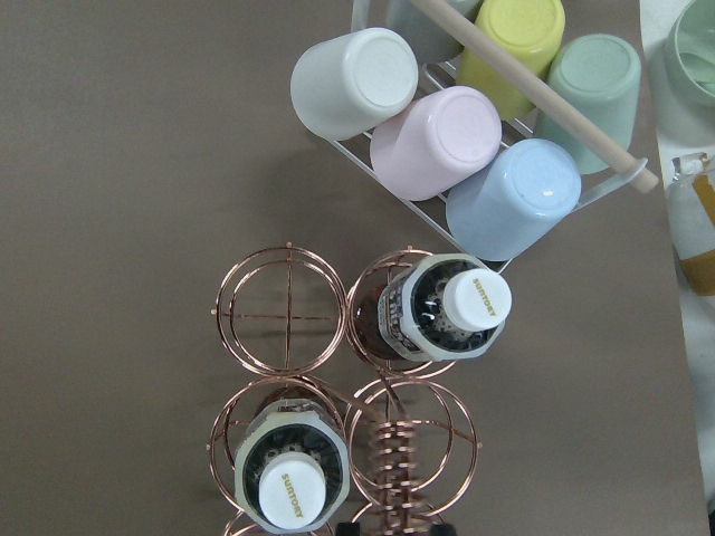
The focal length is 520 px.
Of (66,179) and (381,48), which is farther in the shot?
(66,179)

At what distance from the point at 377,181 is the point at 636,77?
235mm

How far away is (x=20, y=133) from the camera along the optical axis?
0.49 metres

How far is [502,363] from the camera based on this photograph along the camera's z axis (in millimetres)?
494

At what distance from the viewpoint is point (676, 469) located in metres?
0.49

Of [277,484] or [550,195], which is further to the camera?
[550,195]

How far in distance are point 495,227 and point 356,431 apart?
0.24 meters

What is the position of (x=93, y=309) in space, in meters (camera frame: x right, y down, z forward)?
(-0.249, 0.036, 0.488)

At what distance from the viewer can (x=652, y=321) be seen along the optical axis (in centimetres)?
49.9

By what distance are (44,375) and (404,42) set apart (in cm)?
43.2

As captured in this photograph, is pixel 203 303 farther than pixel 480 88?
Yes

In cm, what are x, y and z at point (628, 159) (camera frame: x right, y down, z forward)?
(16.7, -6.9, 32.0)

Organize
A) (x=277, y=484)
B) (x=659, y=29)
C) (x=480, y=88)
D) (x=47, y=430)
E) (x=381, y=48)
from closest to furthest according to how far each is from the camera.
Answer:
(x=277, y=484)
(x=381, y=48)
(x=480, y=88)
(x=47, y=430)
(x=659, y=29)

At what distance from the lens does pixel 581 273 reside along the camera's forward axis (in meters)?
0.50

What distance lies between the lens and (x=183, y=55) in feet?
1.65

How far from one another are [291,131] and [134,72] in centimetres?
16.1

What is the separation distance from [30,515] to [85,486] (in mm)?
56

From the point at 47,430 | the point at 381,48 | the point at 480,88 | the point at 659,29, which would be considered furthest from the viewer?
the point at 659,29

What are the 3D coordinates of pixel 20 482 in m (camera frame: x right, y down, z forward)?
(-0.312, 0.196, 0.478)

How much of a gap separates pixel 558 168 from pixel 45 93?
0.47m

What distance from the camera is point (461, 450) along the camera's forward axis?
490mm

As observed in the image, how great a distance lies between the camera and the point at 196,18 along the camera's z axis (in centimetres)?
50.3

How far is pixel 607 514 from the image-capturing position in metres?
0.49
